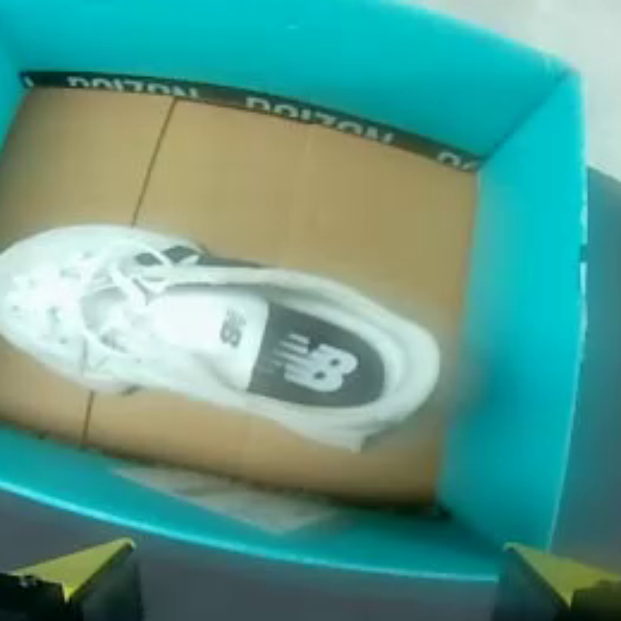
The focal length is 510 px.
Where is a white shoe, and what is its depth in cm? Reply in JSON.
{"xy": [120, 309], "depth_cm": 25.6}
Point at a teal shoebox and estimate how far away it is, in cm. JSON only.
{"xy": [349, 53], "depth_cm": 27.2}
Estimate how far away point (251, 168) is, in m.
0.35
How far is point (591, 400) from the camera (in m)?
0.39
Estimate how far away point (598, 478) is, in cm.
38.5
